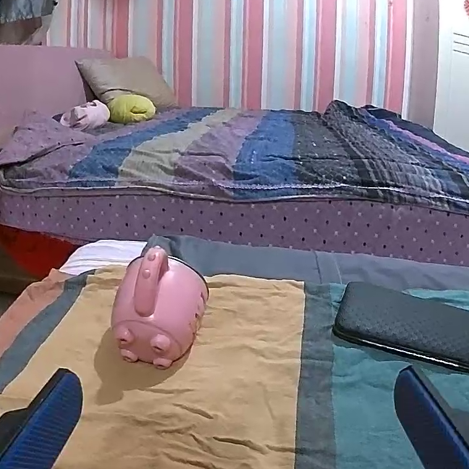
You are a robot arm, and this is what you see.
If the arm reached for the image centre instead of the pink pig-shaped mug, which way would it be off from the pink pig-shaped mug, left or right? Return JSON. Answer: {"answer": "right"}
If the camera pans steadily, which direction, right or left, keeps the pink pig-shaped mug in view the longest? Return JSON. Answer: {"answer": "left"}
